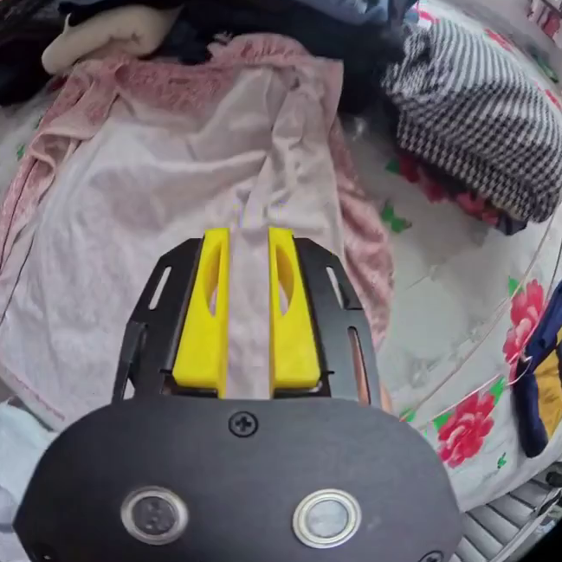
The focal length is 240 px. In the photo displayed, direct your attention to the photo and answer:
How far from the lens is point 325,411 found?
5.4cm

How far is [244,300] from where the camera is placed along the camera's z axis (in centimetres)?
33.7

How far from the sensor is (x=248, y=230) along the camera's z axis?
348 mm

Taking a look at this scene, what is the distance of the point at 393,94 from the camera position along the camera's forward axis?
303 millimetres

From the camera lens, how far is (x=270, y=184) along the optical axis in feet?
1.193

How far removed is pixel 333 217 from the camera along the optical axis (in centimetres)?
36.5

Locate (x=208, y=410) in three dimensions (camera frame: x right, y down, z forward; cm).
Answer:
(-1.5, 3.0, 5.1)

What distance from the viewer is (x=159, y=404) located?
0.049m

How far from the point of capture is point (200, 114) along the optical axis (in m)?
0.362

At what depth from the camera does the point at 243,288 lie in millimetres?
338
